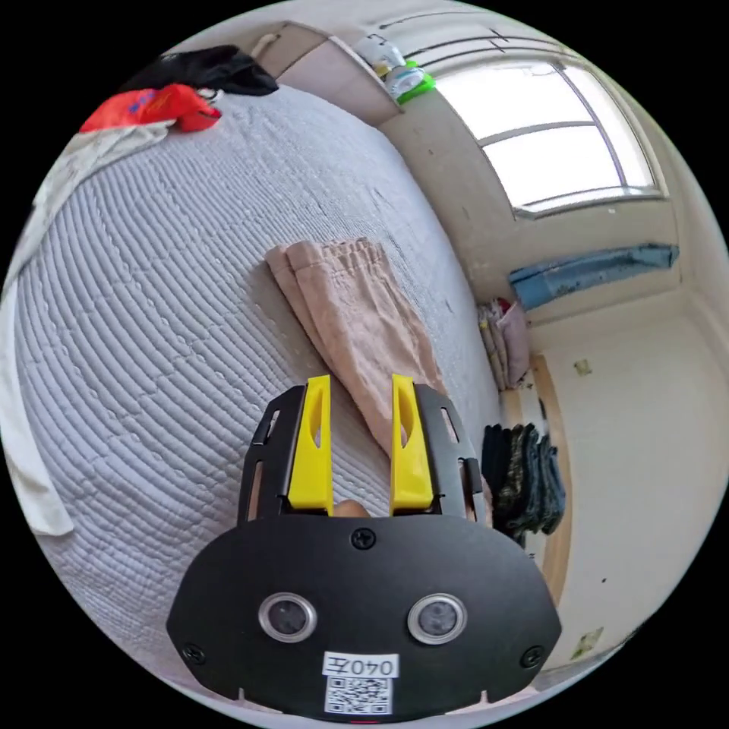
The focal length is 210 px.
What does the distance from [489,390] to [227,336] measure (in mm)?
1451

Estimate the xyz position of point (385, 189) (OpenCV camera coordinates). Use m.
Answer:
(0.058, -0.609, 0.558)

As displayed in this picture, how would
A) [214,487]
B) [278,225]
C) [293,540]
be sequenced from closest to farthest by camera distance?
[293,540] → [214,487] → [278,225]

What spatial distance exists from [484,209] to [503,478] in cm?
180.0

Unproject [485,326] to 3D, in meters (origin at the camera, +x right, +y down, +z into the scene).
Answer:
(0.889, -0.341, 1.453)

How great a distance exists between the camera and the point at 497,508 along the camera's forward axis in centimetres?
74.3

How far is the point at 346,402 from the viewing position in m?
0.23

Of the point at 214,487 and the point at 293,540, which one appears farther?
the point at 214,487

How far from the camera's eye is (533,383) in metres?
1.60

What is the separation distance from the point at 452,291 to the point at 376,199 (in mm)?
594

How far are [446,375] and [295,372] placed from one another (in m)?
0.47

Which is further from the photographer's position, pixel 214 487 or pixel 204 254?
pixel 204 254

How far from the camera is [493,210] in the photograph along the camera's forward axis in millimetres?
1193

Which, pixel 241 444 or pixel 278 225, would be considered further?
pixel 278 225

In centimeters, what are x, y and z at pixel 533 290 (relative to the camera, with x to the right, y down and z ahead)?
(137.5, -67.7, 138.2)

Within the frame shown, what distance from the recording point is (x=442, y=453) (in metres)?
0.08

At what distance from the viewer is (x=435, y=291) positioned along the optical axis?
66.2cm

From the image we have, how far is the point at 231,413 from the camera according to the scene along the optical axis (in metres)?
0.13

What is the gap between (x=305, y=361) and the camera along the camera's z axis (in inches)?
7.68

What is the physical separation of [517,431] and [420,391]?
1031 mm

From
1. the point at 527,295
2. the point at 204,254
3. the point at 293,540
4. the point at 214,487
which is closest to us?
the point at 293,540

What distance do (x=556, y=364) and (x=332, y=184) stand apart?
7.493ft

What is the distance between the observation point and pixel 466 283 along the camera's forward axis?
58.83 inches
